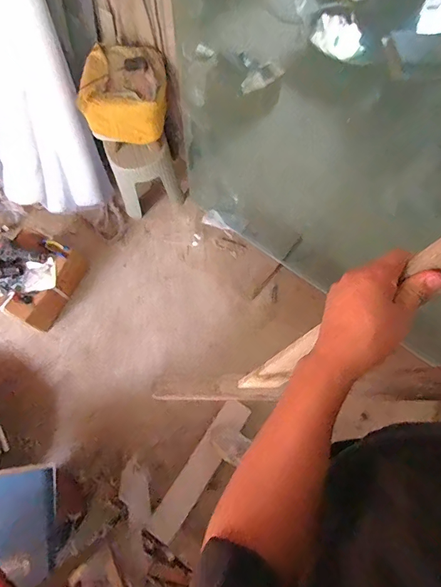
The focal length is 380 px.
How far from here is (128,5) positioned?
4.180ft

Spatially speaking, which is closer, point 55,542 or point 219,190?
point 55,542

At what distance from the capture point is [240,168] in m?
1.889

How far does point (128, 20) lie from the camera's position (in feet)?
4.371

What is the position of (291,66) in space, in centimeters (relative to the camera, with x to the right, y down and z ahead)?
(38.1, -122.0, 205.3)

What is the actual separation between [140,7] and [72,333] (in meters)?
1.232

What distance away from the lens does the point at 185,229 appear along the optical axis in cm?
176.4

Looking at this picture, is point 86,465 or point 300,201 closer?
point 86,465

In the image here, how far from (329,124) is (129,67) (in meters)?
1.117

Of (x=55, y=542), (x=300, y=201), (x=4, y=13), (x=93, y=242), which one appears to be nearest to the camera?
(x=55, y=542)

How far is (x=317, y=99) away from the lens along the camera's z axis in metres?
2.073

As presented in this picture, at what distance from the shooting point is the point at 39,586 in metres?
1.034

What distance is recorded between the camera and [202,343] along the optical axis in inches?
65.11

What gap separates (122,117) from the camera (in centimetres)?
131.8

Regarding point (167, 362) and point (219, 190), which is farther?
point (219, 190)

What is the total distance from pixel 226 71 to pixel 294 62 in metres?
0.421

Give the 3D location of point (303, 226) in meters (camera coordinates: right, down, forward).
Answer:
(0.432, -0.351, 1.996)

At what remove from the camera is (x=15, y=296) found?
149.5cm

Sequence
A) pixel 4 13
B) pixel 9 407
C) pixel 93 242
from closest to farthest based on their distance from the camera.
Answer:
pixel 4 13, pixel 9 407, pixel 93 242

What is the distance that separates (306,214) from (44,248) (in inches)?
49.52

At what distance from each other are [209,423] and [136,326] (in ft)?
1.694

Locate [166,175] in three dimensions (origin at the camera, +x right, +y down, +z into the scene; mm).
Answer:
(-231, -504, 1635)

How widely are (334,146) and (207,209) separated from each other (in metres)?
0.805
